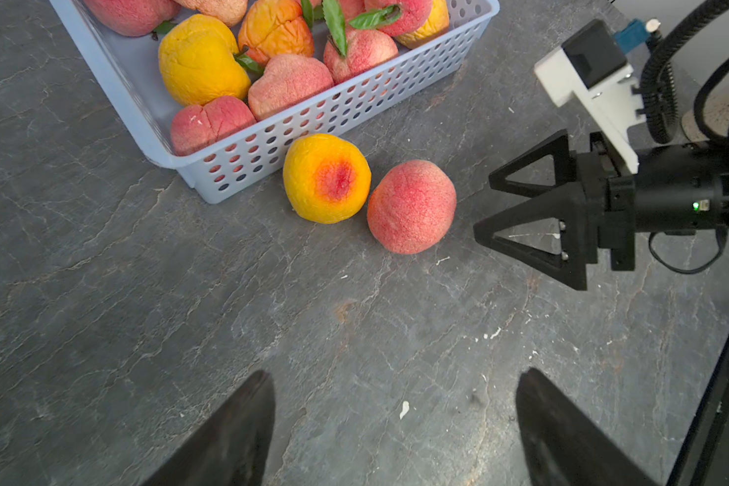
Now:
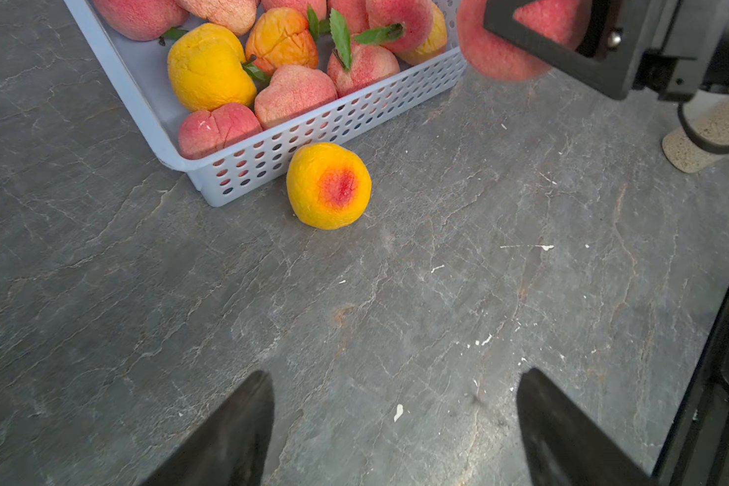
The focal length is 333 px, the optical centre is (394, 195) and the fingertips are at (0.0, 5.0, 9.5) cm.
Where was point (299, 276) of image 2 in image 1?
[300, 272]
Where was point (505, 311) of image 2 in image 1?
[515, 302]
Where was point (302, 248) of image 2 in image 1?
[302, 243]
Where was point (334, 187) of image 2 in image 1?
[331, 179]
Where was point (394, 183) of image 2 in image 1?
[397, 174]
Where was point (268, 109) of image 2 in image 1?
[261, 101]
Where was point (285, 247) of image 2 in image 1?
[285, 243]
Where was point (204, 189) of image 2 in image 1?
[198, 186]
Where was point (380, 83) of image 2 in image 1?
[378, 68]
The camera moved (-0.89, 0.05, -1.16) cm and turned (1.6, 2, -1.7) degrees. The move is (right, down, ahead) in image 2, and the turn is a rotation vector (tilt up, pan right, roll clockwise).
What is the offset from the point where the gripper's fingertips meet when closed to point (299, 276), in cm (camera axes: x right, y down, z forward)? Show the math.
Same point in image 1: (300, 272)
Lens distortion: small
With the camera's turn undone = (300, 272) rotated by (-1.6, -2, 1.7) degrees = (284, 280)
Shift in x = 284 - 299 = -15 px
Pixels from centre = 284 - 394 = -110 px
Depth = (focal length * move right - pixels from centre * move ahead) / shift = (333 * (-0.89) - (-110) * (-1.16)) / (-15) = (-296.37 - 127.6) / (-15) = -423.97 / (-15) = 28.3 cm
Right of the camera: about -8.0 cm
Down from the camera: about 6.5 cm
From the fingertips = (right, down, depth) - fingertips = (-8.0, 6.5, 28.3) - (0.0, 5.0, 9.5) = (-8.0, 1.5, 18.8) cm
Between the fingers? no
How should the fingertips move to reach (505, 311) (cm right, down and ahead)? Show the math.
Same point in image 1: (515, 302)
Lens distortion: small
With the camera's turn undone = (515, 302) rotated by (-1.6, -2, 1.7) degrees = (500, 314)
Shift in x = 500 - 505 = -5 px, too small to triangulate
Depth by eye: about 32.1 cm
Right of the camera: about 10.7 cm
Down from the camera: about 10.5 cm
From the fingertips = (right, down, depth) - fingertips = (10.7, 10.5, 32.1) - (0.0, 5.0, 9.5) = (10.7, 5.5, 22.6) cm
Between the fingers? no
